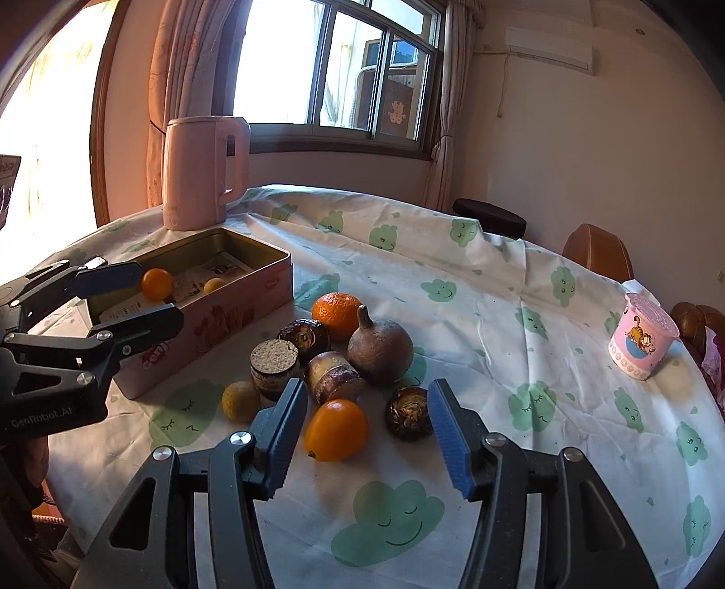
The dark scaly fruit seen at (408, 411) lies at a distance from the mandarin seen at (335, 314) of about 0.097m.
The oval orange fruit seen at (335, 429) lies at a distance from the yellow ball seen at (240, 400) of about 0.062m.
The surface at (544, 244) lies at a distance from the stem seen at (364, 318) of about 2.444m.
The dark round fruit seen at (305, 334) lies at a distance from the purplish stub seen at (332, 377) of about 0.053m.
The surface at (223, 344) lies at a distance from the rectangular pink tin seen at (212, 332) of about 0.016m.
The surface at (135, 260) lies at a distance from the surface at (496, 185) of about 2.568m.
